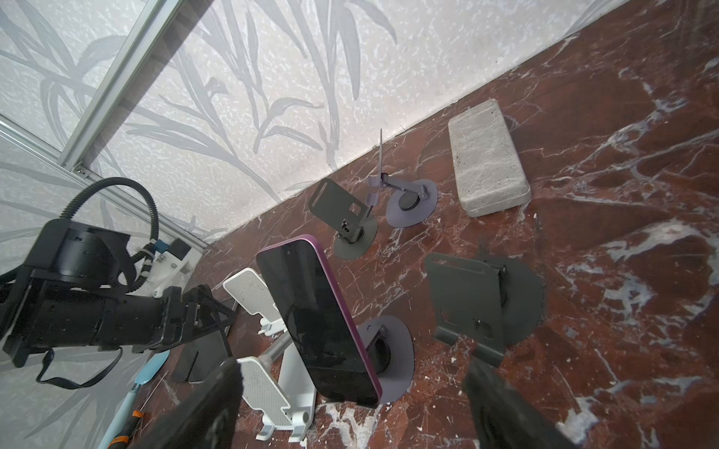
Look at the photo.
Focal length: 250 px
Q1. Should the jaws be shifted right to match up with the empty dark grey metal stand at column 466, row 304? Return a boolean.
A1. True

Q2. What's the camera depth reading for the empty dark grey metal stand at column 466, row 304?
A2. Approximately 20.5cm.

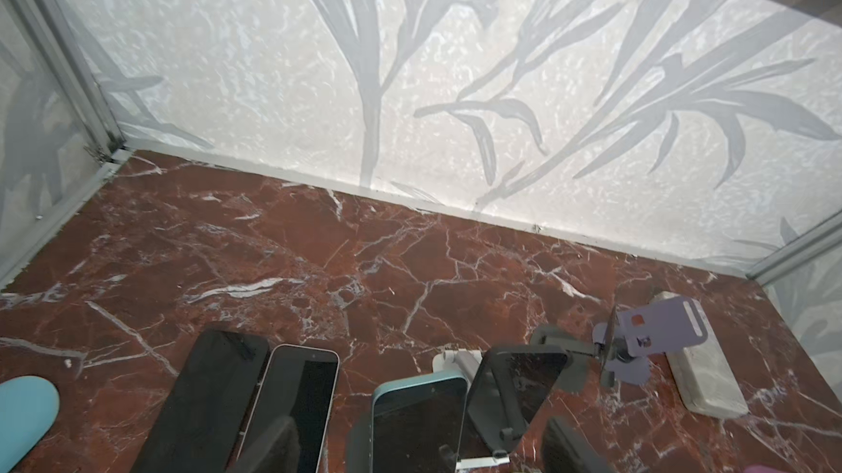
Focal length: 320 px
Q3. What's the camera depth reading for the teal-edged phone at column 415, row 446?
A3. Approximately 23.9cm.

